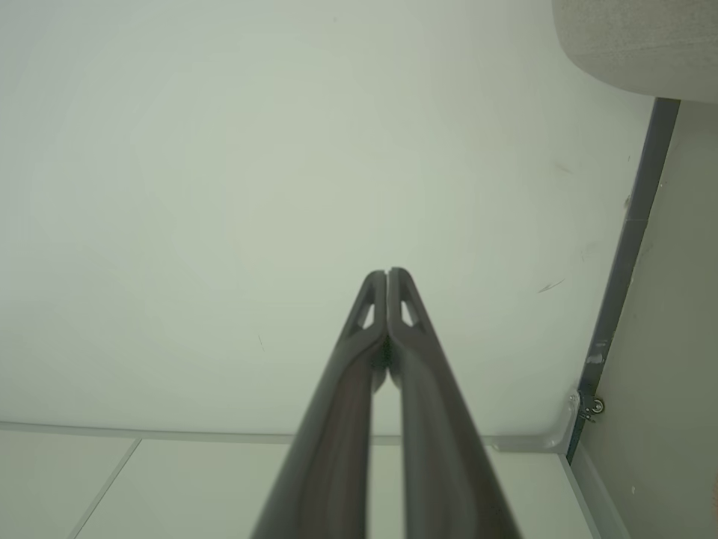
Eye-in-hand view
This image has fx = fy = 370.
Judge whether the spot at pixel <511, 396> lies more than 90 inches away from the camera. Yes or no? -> no
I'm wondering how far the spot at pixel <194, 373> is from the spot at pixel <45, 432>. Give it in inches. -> 23.3 inches
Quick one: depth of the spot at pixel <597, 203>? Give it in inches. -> 30.1 inches
